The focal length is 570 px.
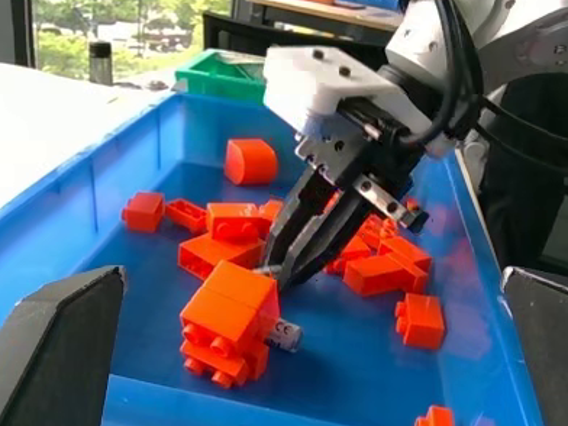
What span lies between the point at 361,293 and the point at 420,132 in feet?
0.348

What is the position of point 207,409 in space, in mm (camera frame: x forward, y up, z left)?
(165, -58, 22)

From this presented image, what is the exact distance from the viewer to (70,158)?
0.318 metres

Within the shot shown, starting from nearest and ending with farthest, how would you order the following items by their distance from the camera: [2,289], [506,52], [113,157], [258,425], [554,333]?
[554,333]
[258,425]
[2,289]
[506,52]
[113,157]

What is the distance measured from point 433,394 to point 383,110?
0.135 meters

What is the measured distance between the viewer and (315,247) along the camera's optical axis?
30.6 centimetres

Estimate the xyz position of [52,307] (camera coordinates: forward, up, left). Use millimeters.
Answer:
(75, -13, 31)

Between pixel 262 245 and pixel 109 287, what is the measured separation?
10.19 inches

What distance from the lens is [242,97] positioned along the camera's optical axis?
497 mm

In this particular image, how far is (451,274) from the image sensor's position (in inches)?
12.32

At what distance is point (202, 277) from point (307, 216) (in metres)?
0.070

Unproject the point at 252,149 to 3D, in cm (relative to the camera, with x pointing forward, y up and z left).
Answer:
(46.1, 4.9, 2.5)

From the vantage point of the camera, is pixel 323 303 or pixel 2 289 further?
pixel 323 303

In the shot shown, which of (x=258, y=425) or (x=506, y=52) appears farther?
(x=506, y=52)

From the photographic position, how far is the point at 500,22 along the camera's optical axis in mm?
291

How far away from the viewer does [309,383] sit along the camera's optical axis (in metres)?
0.262

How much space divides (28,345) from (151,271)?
0.266 metres

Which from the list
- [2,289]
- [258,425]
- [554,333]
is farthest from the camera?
[2,289]

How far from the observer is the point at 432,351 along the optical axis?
296 mm

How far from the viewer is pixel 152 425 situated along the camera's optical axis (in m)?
0.164

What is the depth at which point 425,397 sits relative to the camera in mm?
263

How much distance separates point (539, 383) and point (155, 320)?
0.740 ft

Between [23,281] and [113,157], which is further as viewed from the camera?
[113,157]
